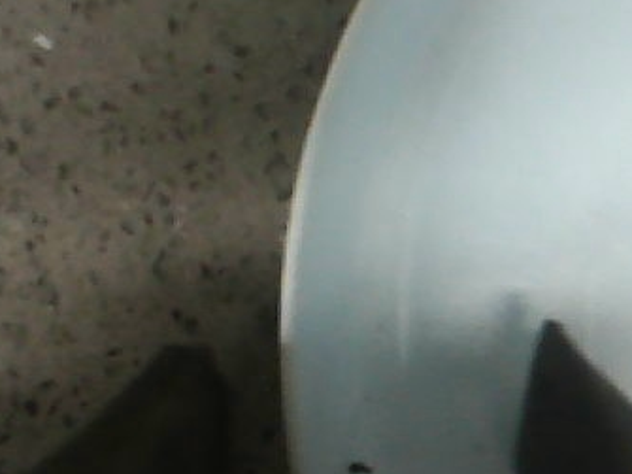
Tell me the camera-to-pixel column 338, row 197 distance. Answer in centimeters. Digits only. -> 12.2
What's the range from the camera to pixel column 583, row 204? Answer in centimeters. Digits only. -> 12.5
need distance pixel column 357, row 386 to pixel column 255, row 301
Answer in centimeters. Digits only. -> 1.8
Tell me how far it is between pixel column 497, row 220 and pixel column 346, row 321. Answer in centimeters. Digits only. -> 2.5
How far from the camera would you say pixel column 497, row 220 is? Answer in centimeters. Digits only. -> 12.6
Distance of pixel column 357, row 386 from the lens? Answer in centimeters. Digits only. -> 12.4
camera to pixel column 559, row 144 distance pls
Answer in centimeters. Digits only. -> 12.6
